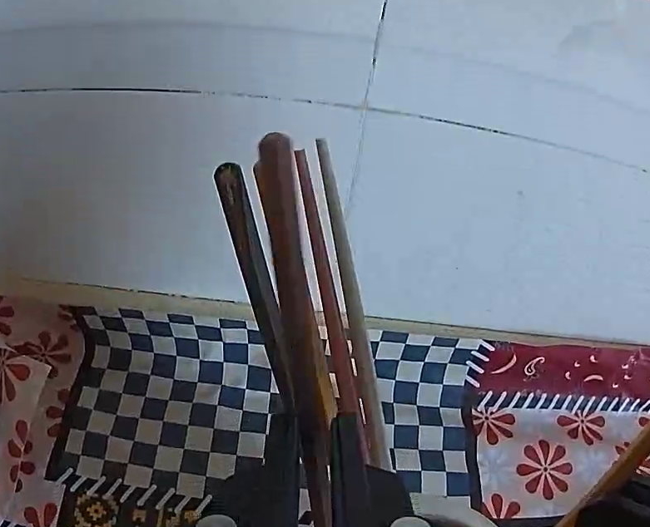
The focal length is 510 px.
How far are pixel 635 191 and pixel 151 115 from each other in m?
0.230

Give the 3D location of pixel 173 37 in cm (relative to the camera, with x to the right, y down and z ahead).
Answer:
(-5.8, -8.9, 18.0)

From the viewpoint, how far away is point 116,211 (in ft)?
0.797

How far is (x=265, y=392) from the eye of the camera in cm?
29.5

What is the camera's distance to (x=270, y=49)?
0.607ft

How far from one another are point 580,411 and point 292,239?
27.6 cm

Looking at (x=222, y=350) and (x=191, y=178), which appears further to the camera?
(x=222, y=350)

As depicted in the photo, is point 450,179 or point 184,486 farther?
point 184,486

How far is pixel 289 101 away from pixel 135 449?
201 millimetres

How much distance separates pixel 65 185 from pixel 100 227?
0.100 ft

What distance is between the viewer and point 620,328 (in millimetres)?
292

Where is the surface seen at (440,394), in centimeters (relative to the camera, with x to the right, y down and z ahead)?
(7.1, 8.0, 30.2)

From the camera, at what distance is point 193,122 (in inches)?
8.20

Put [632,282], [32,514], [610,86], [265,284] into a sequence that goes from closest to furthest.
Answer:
[265,284] → [610,86] → [32,514] → [632,282]

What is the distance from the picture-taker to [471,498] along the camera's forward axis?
0.853 feet

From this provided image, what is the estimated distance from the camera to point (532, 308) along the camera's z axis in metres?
0.282

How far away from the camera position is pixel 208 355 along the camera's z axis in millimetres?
297
